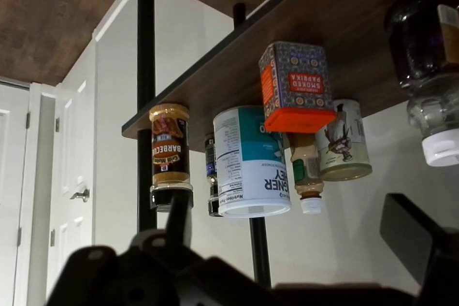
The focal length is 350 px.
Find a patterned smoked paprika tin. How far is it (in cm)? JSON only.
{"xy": [299, 110], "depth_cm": 34.3}
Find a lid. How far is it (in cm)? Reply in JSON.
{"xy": [453, 146], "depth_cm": 27.1}
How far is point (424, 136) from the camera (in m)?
0.292
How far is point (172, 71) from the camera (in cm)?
126.1
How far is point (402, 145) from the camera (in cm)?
61.1
